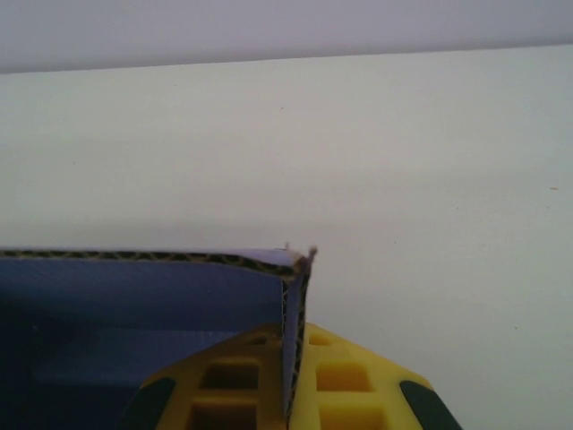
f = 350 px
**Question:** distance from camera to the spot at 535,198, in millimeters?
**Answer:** 253 millimeters.

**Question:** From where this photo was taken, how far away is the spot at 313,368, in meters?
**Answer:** 0.070 meters.

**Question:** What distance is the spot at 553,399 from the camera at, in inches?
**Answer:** 6.6 inches.

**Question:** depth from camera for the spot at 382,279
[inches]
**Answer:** 8.5 inches.

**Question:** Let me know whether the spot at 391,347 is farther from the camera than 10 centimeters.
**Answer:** Yes.

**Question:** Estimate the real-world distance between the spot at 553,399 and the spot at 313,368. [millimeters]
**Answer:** 168 millimeters.

